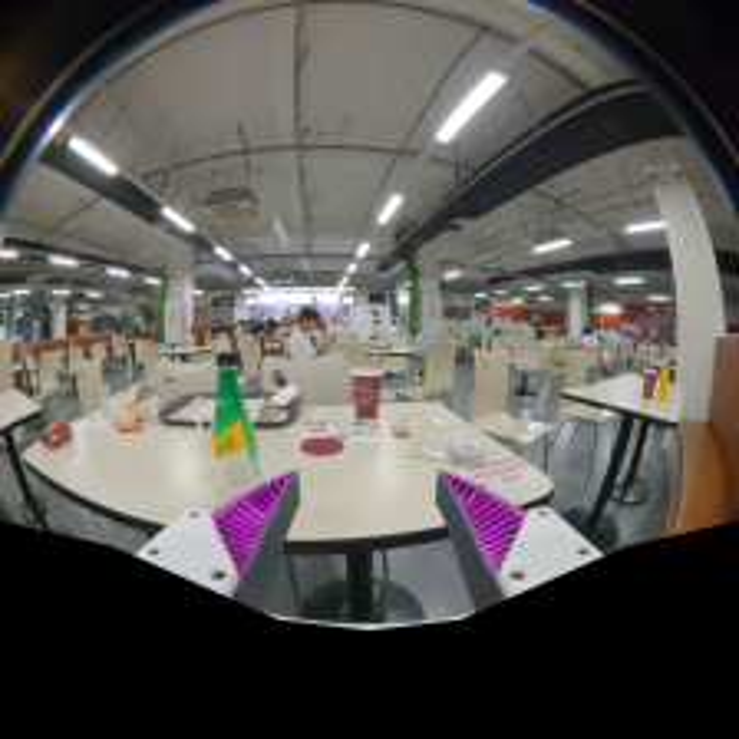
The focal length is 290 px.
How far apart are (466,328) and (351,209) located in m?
4.091

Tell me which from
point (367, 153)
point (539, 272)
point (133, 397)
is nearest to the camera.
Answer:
point (133, 397)

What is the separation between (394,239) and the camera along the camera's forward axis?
699.8 centimetres

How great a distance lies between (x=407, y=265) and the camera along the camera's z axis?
24.207 ft

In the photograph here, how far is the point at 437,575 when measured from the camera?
1.019 metres

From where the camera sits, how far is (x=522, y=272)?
7092 mm

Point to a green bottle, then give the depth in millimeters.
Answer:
(232, 410), 336 millimeters

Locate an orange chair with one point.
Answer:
(707,463)

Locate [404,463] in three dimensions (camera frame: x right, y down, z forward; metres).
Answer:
(0.060, 0.175, 0.507)

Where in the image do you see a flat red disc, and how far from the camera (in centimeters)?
[324,443], 59.5 centimeters

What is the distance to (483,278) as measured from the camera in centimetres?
762.3

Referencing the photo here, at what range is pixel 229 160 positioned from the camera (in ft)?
9.869

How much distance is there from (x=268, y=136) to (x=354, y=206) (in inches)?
101.83

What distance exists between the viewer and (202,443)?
535 millimetres

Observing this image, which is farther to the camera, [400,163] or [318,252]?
[318,252]

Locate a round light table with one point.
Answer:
(282,453)

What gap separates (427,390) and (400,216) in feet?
15.878

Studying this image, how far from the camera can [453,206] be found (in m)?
4.116

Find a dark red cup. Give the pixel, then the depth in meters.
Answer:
(367, 390), 0.747 meters

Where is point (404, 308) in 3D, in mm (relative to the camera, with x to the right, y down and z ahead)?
(897, -1630, 7749)

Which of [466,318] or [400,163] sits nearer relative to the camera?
[400,163]

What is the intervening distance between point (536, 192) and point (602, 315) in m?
4.733
